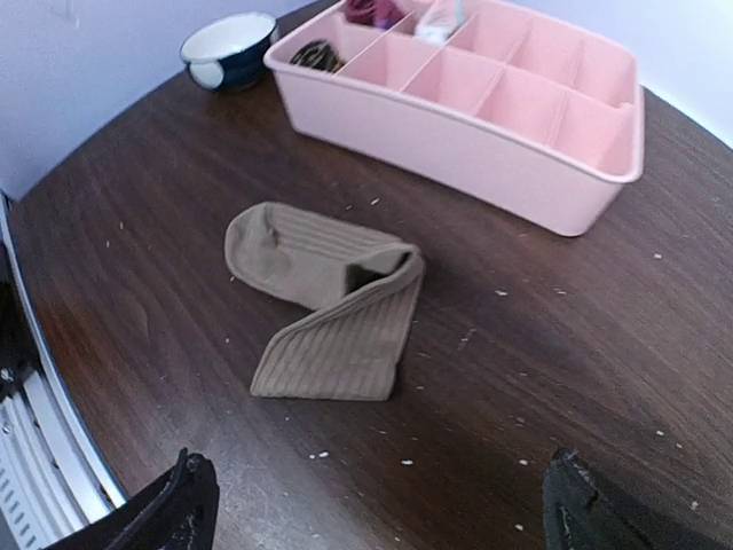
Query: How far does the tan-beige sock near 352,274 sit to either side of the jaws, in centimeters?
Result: 1.3 cm to the left, more or less.
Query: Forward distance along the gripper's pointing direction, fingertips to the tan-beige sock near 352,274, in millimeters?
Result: About 135 mm along the axis.
